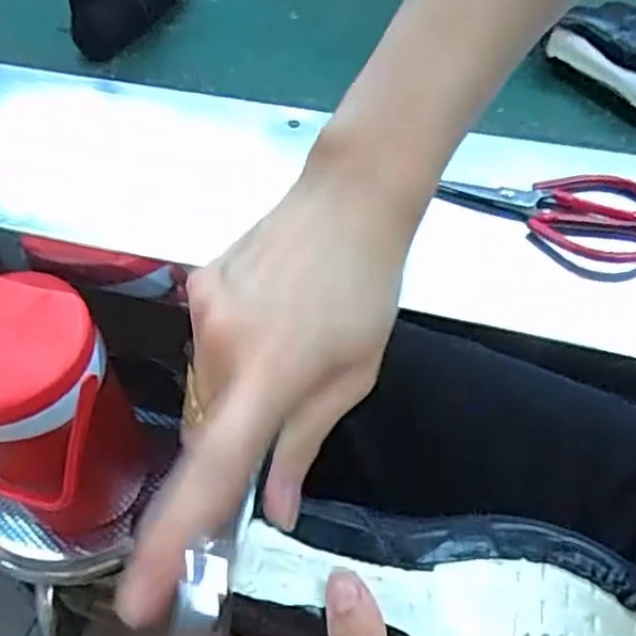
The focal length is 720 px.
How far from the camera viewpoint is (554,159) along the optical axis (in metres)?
0.677

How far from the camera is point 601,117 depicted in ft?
2.396

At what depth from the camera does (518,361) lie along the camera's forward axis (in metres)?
0.520

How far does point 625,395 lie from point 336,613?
306mm

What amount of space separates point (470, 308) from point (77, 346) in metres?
0.379

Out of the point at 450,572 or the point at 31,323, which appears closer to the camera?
the point at 450,572

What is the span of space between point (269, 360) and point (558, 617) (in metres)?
0.167

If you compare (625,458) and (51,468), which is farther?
(51,468)

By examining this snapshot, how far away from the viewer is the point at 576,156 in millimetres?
672

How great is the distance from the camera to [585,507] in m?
0.450

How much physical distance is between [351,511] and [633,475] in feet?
0.736

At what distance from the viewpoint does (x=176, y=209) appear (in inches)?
30.56

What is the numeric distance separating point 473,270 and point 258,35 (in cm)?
42.8

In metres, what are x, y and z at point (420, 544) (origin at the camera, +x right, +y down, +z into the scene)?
(0.044, 0.097, 0.311)

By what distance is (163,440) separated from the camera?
904 mm

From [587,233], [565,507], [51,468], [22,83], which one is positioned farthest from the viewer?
[22,83]

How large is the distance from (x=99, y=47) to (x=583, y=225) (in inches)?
22.73

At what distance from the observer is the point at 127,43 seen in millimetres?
842

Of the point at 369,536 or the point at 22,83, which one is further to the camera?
the point at 22,83

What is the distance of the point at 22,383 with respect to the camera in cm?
55.9

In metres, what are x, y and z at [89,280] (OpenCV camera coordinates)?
(-0.209, -0.034, 0.658)

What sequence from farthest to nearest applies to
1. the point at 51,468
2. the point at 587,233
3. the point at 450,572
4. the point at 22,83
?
the point at 22,83
the point at 51,468
the point at 587,233
the point at 450,572

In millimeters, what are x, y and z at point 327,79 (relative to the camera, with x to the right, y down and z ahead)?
(11, -302, 919)
